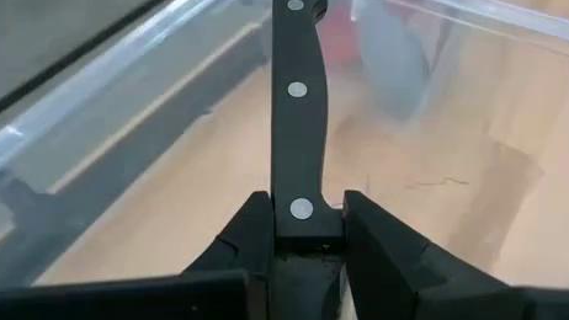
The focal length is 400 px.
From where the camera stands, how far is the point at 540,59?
1.020ft

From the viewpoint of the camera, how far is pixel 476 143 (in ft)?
0.90

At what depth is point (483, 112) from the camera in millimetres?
287

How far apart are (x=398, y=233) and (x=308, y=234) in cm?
2.0

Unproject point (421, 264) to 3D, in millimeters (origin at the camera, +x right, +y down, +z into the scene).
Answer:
(23, 17, 68)

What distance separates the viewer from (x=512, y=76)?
0.30 m

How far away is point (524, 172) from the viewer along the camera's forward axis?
0.26 m

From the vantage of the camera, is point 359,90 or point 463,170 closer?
point 463,170

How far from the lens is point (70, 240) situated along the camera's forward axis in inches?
10.18

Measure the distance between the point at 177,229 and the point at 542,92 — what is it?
0.916 ft

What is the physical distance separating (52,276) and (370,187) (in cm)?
20.6

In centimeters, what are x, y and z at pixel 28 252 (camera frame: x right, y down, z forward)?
(-16.4, 5.9, 25.6)

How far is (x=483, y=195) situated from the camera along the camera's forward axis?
25.1 centimetres

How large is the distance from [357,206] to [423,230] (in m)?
0.16

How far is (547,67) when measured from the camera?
1.003ft

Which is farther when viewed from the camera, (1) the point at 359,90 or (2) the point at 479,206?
(1) the point at 359,90
